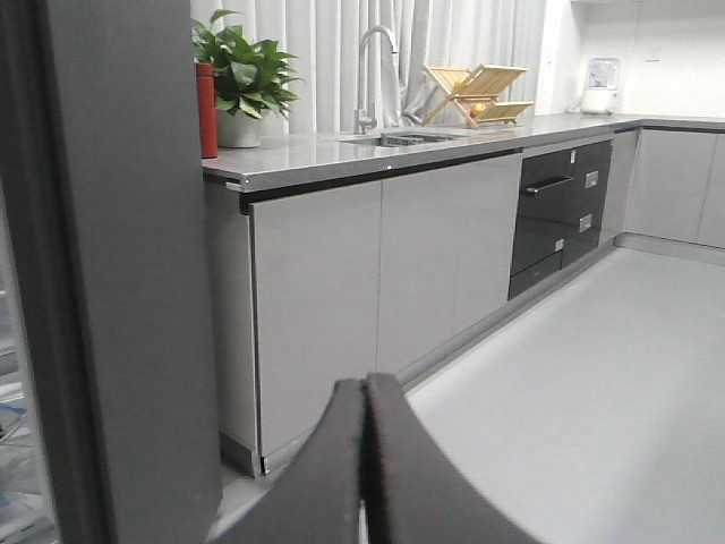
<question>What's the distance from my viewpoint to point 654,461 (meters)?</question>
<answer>Roughly 1.598 meters.</answer>
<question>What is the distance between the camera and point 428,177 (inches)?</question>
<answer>Roughly 68.2 inches.</answer>
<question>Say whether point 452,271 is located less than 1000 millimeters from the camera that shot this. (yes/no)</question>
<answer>No.</answer>
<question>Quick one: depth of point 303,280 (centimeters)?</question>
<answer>Roughly 134.7 centimeters.</answer>
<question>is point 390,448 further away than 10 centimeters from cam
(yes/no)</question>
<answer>No.</answer>
